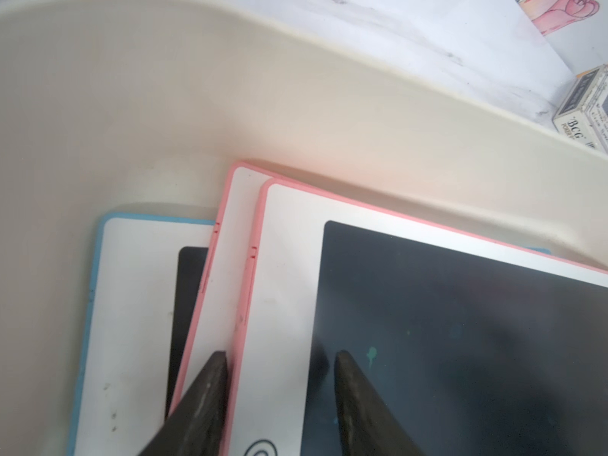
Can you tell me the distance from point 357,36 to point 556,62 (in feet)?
0.811

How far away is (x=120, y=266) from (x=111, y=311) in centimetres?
1.6

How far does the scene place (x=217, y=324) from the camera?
0.312 feet

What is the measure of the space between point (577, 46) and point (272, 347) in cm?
43.8

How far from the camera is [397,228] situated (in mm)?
120

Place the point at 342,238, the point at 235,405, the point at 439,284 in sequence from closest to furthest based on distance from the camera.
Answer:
the point at 235,405 < the point at 342,238 < the point at 439,284

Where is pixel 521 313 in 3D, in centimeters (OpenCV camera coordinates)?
(11.9, 4.4, 15.2)

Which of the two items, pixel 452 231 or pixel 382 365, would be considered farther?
pixel 452 231

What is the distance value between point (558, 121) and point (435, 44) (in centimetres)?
14.9

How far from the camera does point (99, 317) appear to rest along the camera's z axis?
9.2cm

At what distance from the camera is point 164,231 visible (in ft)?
0.331

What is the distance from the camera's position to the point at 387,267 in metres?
0.117

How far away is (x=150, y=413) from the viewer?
0.095 m

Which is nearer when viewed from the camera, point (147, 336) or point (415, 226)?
point (147, 336)

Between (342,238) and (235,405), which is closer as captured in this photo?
(235,405)

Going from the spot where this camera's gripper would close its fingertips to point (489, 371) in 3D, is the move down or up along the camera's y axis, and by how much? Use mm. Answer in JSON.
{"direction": "down", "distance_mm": 20}

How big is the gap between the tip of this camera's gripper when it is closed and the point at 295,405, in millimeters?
12

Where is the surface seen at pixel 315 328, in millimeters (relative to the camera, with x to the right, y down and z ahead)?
(4, 36, 100)

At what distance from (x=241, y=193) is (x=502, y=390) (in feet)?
0.534

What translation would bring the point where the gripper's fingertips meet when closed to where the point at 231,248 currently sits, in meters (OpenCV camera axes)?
(-0.021, -0.041, 0.005)

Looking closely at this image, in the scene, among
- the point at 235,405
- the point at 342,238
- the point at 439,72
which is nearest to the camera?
the point at 235,405

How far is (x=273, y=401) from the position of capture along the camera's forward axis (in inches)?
3.53

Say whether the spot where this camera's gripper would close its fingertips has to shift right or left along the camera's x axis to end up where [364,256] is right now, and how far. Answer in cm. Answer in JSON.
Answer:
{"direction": "right", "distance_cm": 3.3}

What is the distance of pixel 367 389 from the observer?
7.7 cm

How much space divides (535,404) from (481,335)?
56 mm

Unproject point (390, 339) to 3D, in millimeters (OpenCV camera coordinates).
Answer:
(37, 45, 115)

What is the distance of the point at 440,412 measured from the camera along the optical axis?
12.4cm
